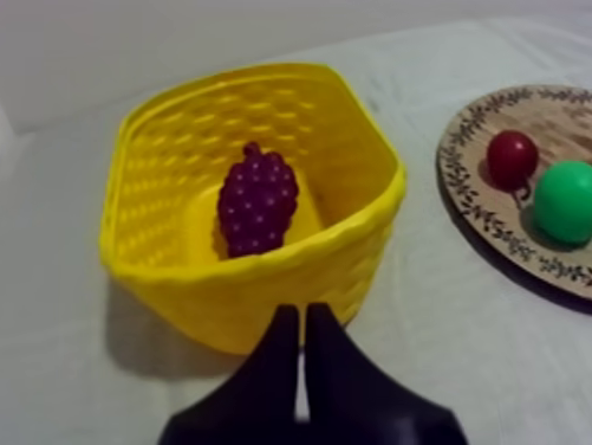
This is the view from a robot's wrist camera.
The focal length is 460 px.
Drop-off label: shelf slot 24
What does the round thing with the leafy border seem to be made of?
It seems to be made of wood.
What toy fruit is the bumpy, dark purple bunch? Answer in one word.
Grapes
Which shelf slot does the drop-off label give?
The drop-off label gives shelf slot 24.
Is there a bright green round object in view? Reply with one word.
Yes
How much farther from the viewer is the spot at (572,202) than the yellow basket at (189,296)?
6.8 cm.
